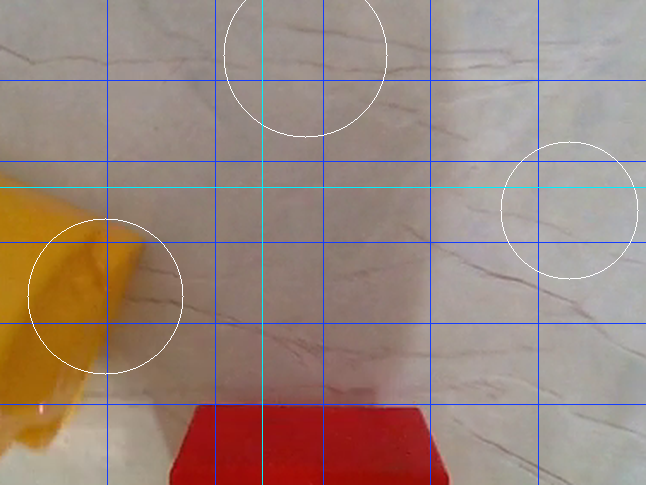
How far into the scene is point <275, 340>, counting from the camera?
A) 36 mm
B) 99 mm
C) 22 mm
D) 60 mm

B

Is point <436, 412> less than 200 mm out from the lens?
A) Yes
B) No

A

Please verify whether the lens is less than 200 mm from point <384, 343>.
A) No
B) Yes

B

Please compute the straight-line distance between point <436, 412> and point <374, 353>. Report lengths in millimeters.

13 mm.

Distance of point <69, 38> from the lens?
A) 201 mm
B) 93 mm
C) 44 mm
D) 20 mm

B

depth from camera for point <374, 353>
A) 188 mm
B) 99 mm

B

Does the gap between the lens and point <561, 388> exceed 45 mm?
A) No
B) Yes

B

